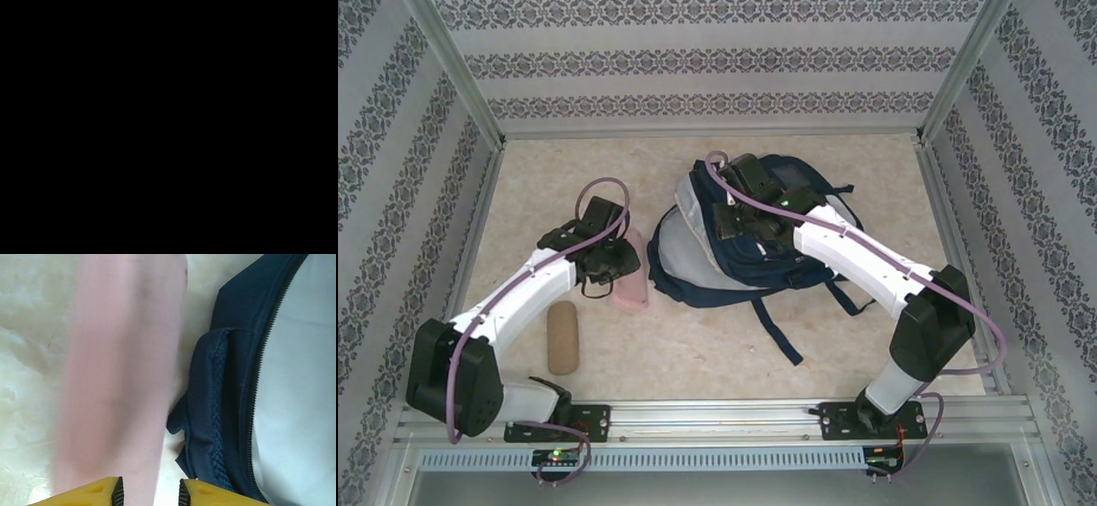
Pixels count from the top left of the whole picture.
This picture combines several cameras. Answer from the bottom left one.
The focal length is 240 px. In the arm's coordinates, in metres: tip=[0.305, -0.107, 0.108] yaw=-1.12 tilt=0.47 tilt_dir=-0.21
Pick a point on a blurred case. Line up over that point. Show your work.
Blurred case: pixel (120, 376)
Spot straight below the gripper: (114, 435)
Error right in the picture ~ 0.006 m
Error up in the picture ~ 0.046 m
Picture right, in the arm's axes = (cos(yaw), sin(yaw)) = (cos(-1.12), sin(-1.12)) = (0.436, -0.900)
Picture up, in the arm's axes = (-sin(yaw), cos(yaw)) = (0.900, 0.436)
Move = error right * picture right + error up * picture up = 0.006 * (0.436, -0.900) + 0.046 * (0.900, 0.436) = (0.044, 0.015) m
New position = tip + move = (0.305, -0.107) + (0.044, 0.015) = (0.349, -0.092) m
Distance to move = sqrt(0.044**2 + 0.015**2) = 0.046 m
Lined up before the move (within 0.02 m)? 0.046 >= 0.02, so no
